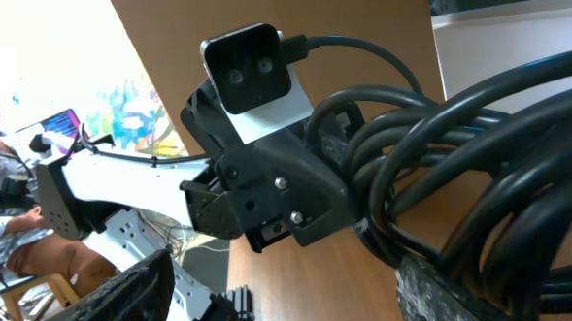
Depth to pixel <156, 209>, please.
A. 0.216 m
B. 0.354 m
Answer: B
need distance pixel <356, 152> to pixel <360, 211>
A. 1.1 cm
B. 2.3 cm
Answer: B
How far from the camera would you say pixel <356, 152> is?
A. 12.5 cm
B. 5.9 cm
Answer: A
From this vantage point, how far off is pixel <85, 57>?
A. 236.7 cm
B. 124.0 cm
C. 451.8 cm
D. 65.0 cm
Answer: A
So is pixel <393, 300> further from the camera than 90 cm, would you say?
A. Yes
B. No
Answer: B
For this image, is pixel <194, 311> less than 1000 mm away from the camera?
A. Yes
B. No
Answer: A
